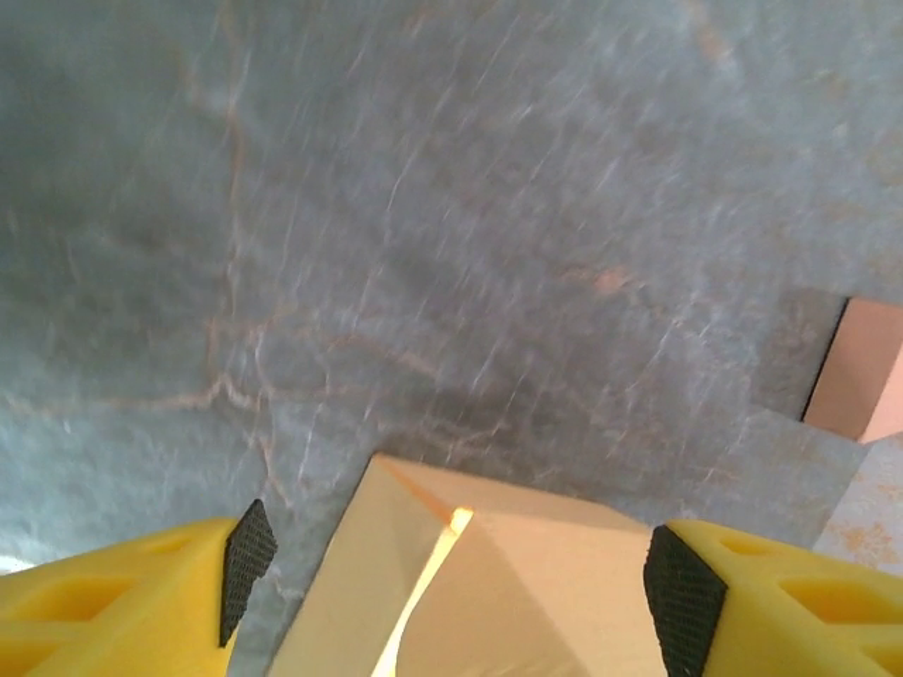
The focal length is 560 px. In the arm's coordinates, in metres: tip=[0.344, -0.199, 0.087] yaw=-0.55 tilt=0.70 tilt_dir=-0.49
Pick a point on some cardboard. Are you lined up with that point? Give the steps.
Cardboard: at (857, 398)
Where the gripper would land, going straight down: (272, 386)
Offset right in the picture ≈ 0.407 m
Offset up in the picture ≈ -0.140 m
Picture right, in the arm's axes = (cos(yaw), sin(yaw)) = (cos(-0.55), sin(-0.55)) = (0.853, -0.523)
Picture up, in the arm's axes = (-sin(yaw), cos(yaw)) = (0.523, 0.853)
Move = offset right · picture right + offset up · picture up = 0.407 · (0.853, -0.523) + (-0.140) · (0.523, 0.853) = (0.274, -0.332) m
Goal = tip + move = (0.344, -0.199) + (0.274, -0.332) = (0.618, -0.531) m
Distance to move = √(0.274² + (-0.332)²) = 0.430 m
Lined up (within 0.02 m)? 0.430 ≥ 0.02, so no
